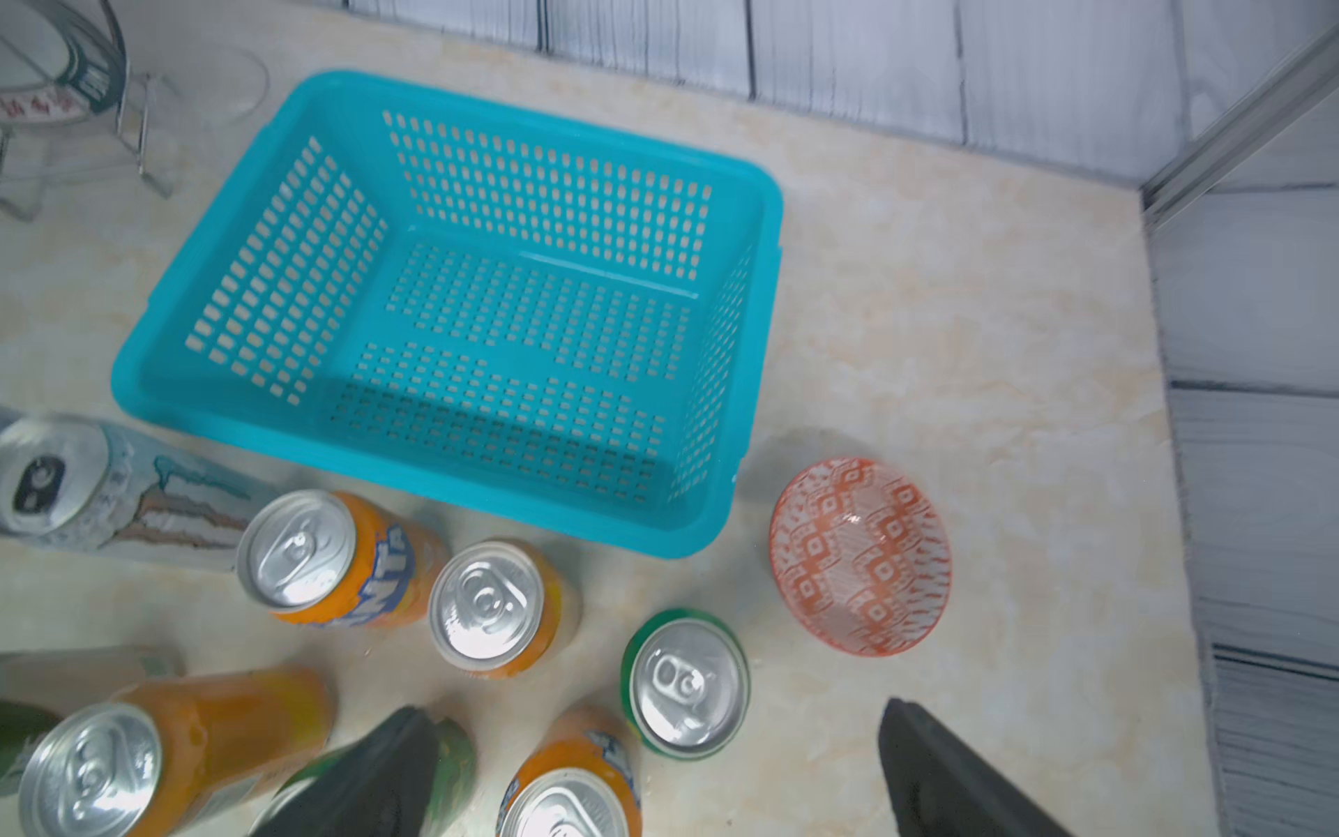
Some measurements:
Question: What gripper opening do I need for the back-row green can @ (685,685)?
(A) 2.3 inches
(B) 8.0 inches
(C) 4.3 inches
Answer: A

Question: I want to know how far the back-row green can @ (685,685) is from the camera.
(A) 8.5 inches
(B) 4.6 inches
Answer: A

